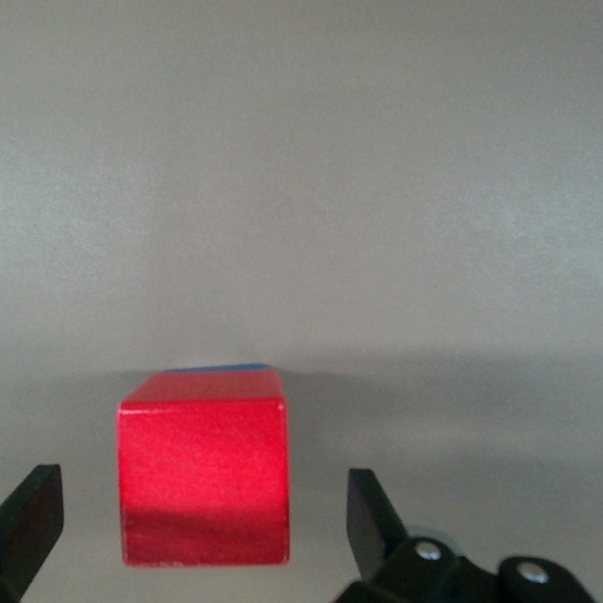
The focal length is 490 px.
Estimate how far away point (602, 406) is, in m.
0.230
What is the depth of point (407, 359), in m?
0.232
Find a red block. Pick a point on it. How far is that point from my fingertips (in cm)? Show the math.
Where the fingertips would meet: at (209, 480), depth: about 16.4 cm
Red block: at (202, 483), depth: about 14.7 cm
Forward = object depth - fingertip depth = 14.7 - 16.4 = -1.7 cm
Right of the fingertips: about -0.1 cm
Down from the fingertips: about -0.5 cm
Straight-line distance = sqrt(forward^2 + right^2 + down^2) = sqrt((-1.7)^2 + (-0.1)^2 + (-0.5)^2) = 1.8 cm
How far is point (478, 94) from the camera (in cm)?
22.8
